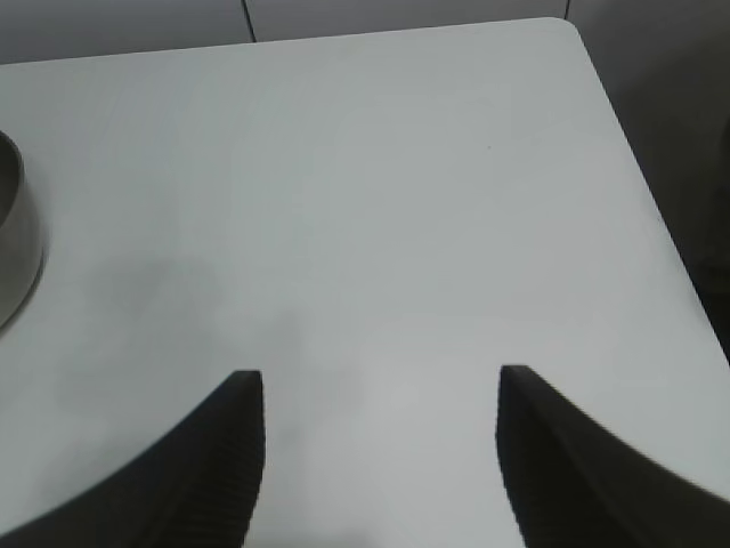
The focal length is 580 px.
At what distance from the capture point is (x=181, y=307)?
382 mm

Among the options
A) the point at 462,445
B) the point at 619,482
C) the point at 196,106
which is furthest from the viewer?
the point at 196,106

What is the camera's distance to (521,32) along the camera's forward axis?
56.9cm

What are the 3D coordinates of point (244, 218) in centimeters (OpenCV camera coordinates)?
(-9.1, -3.1, 42.9)

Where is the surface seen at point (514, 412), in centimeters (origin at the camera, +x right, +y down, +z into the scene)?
(2.7, 2.8, 10.8)

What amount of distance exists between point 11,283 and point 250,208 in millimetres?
159

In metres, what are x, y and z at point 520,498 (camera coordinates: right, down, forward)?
(0.028, 0.043, 0.107)

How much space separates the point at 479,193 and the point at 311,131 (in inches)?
5.96

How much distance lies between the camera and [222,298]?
385mm

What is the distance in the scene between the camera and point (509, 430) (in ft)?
0.366

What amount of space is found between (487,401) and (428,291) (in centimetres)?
8.2

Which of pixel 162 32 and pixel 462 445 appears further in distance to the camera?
pixel 162 32

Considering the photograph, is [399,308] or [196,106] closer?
[399,308]

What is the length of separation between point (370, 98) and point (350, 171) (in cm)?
9.4

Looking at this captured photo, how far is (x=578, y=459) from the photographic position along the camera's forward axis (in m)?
0.082

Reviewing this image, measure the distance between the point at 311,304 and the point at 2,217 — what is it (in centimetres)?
22.2

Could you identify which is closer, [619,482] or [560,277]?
[619,482]

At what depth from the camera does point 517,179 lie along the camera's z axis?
443 millimetres

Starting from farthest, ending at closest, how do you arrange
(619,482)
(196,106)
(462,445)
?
(196,106) > (462,445) > (619,482)

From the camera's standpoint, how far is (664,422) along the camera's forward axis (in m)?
0.320

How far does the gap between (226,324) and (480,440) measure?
170mm

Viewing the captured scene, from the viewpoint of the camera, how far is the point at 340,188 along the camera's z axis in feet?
1.456

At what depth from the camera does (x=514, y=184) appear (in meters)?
0.440
